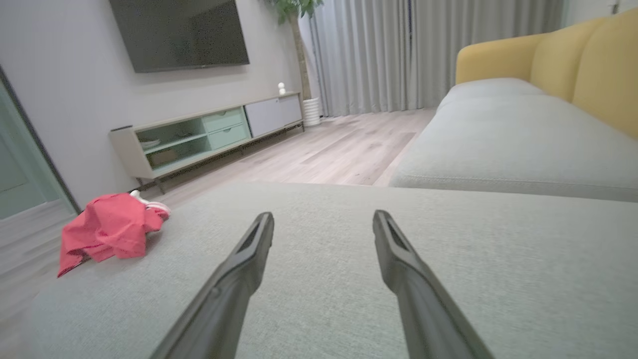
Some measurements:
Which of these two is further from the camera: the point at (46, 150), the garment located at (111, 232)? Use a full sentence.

From the camera's viewpoint, the farther of the point at (46, 150) and the garment located at (111, 232) is the point at (46, 150).

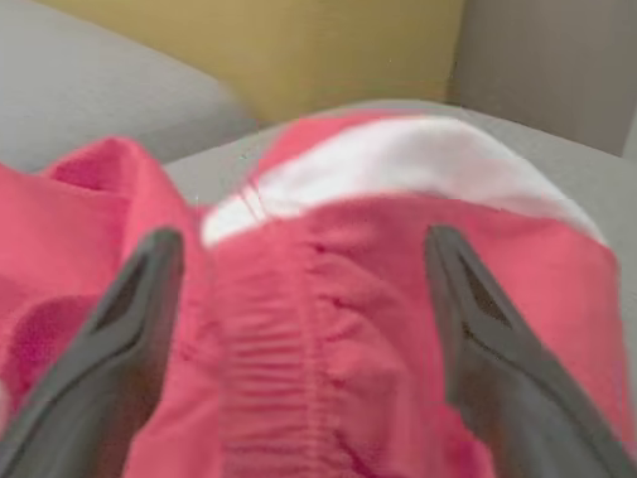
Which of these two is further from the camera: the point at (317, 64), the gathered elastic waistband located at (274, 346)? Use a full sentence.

From the camera's viewpoint, the farther of the point at (317, 64) and the gathered elastic waistband located at (274, 346) is the point at (317, 64).

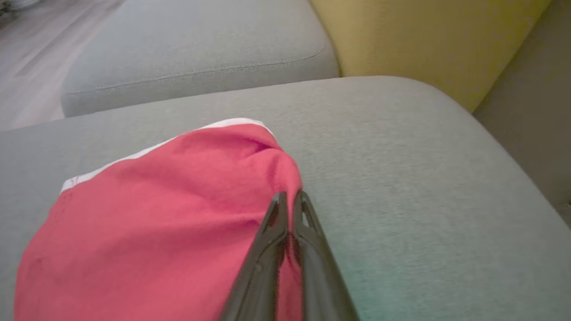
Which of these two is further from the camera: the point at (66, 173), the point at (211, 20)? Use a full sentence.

From the camera's viewpoint, the farther of the point at (66, 173) and the point at (211, 20) is the point at (211, 20).

